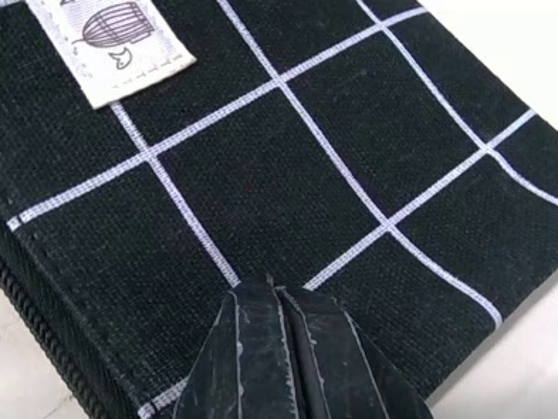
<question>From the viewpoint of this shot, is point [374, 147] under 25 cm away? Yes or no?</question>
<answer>yes</answer>
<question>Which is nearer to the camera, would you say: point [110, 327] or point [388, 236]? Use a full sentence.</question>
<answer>Between point [110, 327] and point [388, 236], the one closer to the camera is point [110, 327].</answer>
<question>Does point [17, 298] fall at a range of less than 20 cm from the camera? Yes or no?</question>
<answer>yes</answer>
